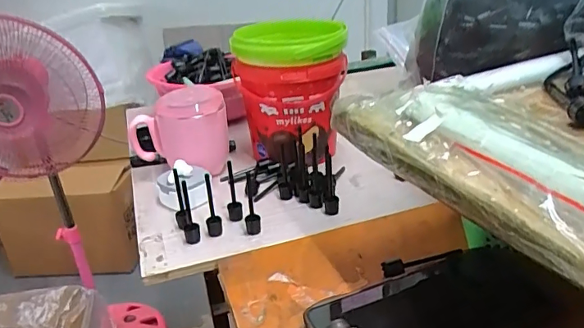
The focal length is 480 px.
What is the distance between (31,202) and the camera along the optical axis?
1.397 metres

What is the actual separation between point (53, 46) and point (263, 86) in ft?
1.924

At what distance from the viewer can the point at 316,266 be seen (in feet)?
1.310

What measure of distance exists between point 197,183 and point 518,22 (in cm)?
34.3

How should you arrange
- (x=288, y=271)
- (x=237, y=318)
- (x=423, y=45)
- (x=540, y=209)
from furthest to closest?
(x=423, y=45), (x=288, y=271), (x=237, y=318), (x=540, y=209)

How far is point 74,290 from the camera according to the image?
2.604 feet

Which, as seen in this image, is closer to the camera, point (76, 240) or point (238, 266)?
point (238, 266)

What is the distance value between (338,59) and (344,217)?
0.188m

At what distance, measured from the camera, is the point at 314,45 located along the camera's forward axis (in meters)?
0.504

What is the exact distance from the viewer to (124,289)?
157.1 centimetres

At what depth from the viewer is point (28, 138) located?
91.2 cm

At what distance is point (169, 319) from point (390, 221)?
115.3 cm

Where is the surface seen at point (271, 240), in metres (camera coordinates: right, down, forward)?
(-0.019, 0.072, 0.447)

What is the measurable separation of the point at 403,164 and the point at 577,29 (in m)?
0.230

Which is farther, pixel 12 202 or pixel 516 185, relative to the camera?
pixel 12 202

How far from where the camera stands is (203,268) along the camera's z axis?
424 mm

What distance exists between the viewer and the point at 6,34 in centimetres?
89.5

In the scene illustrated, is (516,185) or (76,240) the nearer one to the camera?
(516,185)

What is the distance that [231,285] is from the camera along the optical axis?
0.392 metres

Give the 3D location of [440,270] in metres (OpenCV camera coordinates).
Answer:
(0.126, 0.090, 0.405)

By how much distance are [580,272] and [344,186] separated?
1.137 ft

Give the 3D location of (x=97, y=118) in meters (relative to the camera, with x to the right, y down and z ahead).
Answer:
(-0.436, -0.102, 1.069)

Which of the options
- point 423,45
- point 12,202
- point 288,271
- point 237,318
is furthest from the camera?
point 12,202
